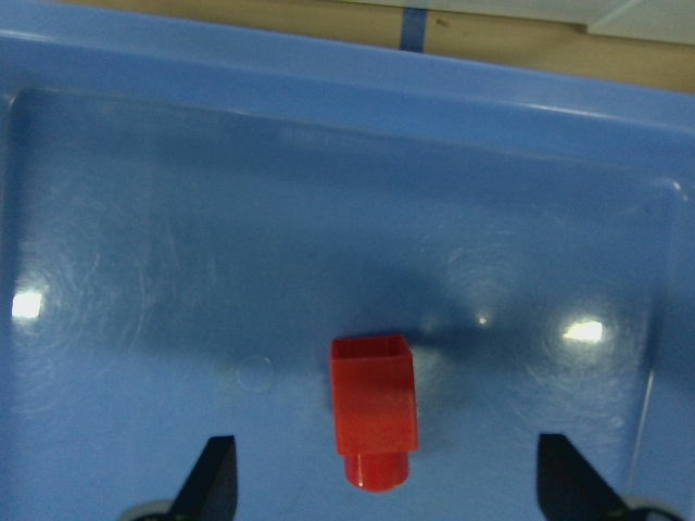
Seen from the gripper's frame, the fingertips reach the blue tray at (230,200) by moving 6.3 cm to the left, 7.8 cm up and 5.9 cm forward.
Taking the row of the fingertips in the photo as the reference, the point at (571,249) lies above it.
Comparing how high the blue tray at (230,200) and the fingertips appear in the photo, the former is higher.
